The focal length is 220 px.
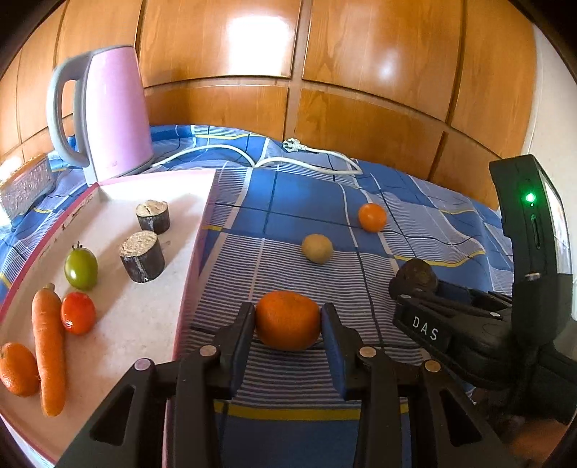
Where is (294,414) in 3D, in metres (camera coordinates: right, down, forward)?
(0.004, 0.090, 0.097)

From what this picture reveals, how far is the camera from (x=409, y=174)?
0.488m

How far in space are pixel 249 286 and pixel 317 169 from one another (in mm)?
246

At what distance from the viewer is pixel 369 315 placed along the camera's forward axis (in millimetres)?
160

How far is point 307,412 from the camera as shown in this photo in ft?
0.323

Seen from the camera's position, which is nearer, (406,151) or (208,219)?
(208,219)

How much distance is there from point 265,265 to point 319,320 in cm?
8.2

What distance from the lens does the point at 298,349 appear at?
11.3cm

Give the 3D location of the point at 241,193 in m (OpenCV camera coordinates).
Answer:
(-0.058, -0.074, 0.277)

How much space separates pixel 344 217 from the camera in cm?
27.0

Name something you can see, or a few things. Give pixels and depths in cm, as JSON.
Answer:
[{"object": "pink-edged tray", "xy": [152, 324], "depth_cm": 12.3}, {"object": "blue checked cloth", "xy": [415, 230], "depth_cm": 27.3}, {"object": "mandarin", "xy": [287, 319], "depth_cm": 11.1}]

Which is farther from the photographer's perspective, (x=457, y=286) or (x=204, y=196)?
(x=204, y=196)

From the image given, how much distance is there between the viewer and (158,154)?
1.218 feet

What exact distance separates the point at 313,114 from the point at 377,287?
0.402 meters

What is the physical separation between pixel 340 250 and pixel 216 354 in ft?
0.561

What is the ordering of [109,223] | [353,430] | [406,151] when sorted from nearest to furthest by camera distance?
[353,430]
[109,223]
[406,151]

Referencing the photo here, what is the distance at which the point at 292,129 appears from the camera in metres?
0.444

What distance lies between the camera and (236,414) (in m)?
0.093
